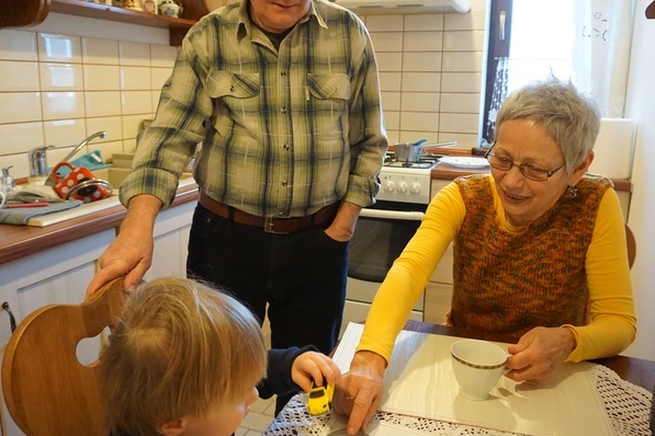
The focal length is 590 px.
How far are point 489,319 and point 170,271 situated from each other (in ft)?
4.22

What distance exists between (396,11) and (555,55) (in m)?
0.83

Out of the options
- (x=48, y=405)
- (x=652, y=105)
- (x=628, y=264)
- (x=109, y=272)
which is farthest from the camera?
(x=652, y=105)

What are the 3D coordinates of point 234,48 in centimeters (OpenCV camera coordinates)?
(-23, -41, 140)

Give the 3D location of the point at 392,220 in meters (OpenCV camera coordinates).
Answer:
(0.29, 0.01, 2.63)

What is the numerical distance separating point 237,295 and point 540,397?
77cm

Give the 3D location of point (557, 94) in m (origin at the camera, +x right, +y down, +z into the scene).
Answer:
(0.44, -0.24, 1.12)

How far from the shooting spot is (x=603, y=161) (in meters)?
2.47

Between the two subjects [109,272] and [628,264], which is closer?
[109,272]

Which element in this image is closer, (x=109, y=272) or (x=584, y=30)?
(x=109, y=272)

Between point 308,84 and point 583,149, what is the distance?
0.64m

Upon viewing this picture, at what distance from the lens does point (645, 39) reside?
2334 mm

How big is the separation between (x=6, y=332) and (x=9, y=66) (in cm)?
97

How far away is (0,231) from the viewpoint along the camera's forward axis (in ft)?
4.99

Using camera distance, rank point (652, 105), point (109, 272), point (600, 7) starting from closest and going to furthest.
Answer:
point (109, 272)
point (652, 105)
point (600, 7)

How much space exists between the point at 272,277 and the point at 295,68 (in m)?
0.51

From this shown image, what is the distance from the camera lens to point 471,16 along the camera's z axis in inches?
115

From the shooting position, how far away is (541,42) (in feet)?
9.66

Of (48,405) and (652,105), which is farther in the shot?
(652,105)

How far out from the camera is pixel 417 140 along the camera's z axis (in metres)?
3.09

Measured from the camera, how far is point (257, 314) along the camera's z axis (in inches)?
58.8

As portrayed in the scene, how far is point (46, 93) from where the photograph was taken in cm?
209

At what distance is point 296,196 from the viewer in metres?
1.40
